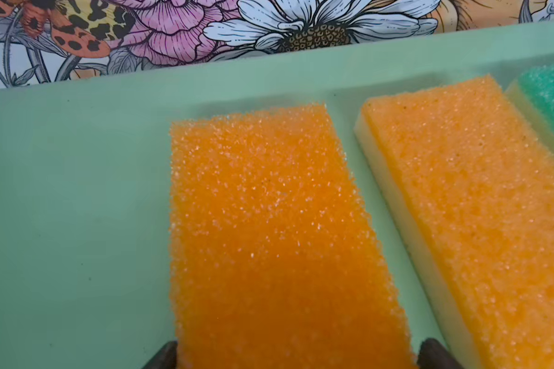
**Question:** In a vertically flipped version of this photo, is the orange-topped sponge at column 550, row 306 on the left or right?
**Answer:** right

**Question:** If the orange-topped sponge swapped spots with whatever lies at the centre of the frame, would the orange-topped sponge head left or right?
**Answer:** left

